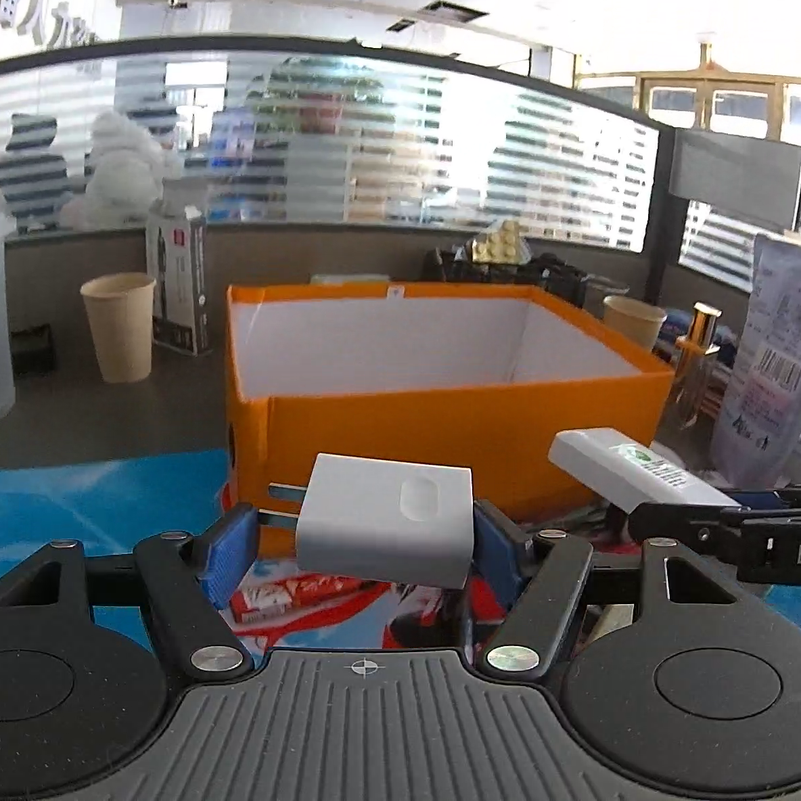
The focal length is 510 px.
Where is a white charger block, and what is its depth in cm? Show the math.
Pixel: (374, 518)
Opposite edges: (300, 512), (473, 529)
Span in pixels = sqrt((473 - 300)^2 + (529 - 512)^2) = 174 px
True span ≈ 4.8 cm
Depth = focal length * true span / span in pixels = 510 * 4.8 / 174 = 14.1 cm
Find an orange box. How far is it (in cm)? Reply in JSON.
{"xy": [434, 375], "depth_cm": 47.9}
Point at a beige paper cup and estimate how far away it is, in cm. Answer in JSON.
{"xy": [119, 301], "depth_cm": 40.7}
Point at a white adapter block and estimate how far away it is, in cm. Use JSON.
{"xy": [622, 469], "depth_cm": 20.3}
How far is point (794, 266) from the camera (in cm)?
30.3
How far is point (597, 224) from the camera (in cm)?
65.7
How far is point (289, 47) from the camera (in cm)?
45.6
